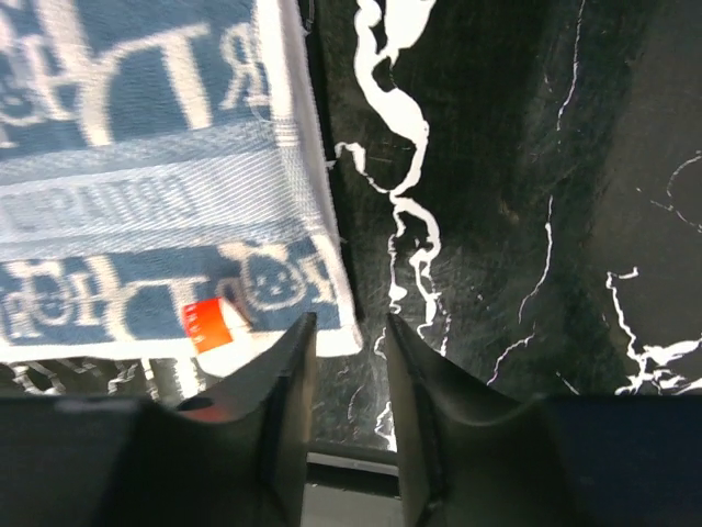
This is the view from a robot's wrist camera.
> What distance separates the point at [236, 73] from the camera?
5.2 inches
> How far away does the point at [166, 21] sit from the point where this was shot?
5.2 inches
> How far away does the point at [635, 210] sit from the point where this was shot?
5.7 inches
